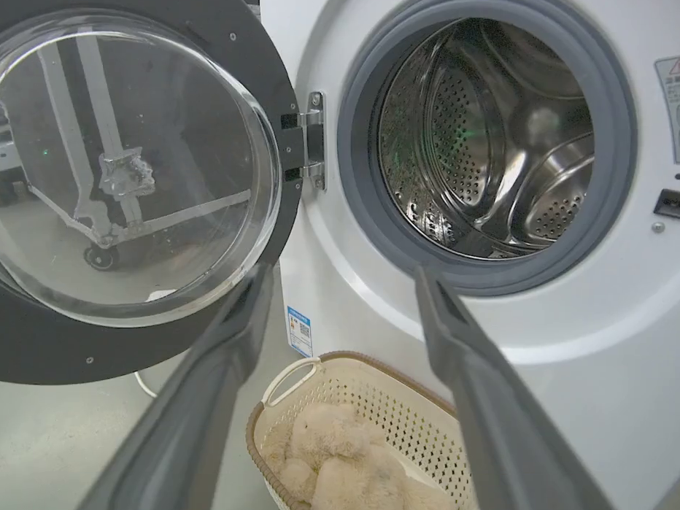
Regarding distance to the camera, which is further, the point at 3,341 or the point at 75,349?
the point at 75,349

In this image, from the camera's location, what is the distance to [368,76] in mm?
433

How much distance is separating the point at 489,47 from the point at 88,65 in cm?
63.3

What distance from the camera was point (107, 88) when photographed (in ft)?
1.060

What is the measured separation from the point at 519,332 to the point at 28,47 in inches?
21.46

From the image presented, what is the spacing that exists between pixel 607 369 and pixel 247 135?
1.559ft

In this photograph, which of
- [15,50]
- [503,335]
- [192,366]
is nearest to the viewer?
[192,366]

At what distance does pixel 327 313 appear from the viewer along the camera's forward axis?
0.635m

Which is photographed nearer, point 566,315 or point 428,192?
point 566,315

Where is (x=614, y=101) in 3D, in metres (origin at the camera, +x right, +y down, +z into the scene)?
(0.222, -0.124, 0.284)

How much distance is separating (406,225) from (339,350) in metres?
0.264

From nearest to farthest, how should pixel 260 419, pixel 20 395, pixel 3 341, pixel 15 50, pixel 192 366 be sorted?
pixel 192 366
pixel 15 50
pixel 3 341
pixel 260 419
pixel 20 395

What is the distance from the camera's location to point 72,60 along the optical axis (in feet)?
0.979

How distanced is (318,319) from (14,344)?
43.1 cm

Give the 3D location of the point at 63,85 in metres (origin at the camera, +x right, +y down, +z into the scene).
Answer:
(-0.239, -0.147, 0.298)

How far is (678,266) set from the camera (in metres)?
0.291

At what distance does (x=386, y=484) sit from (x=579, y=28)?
0.522 metres

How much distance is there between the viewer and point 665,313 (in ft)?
0.973

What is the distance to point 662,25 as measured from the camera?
0.815ft

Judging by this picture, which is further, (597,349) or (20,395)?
(20,395)

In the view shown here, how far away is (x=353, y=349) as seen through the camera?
61.8 cm

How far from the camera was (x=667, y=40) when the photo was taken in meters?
0.250

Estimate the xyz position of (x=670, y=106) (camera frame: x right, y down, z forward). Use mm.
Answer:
(250, -112, 262)
